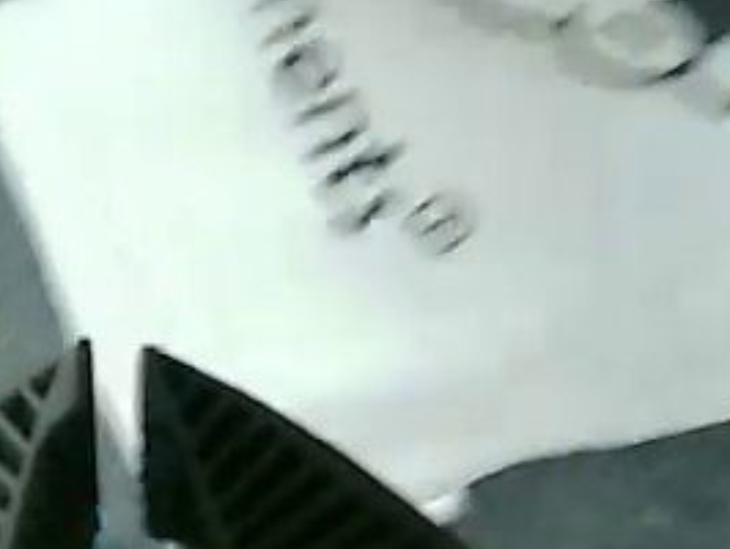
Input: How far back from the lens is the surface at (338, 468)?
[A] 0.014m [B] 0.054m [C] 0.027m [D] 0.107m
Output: [D]
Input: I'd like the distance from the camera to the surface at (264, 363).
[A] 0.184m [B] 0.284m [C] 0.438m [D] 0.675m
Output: [B]
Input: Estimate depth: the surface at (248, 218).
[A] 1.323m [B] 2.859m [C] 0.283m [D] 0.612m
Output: [C]
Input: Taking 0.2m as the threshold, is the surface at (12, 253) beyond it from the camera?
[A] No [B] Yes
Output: [B]
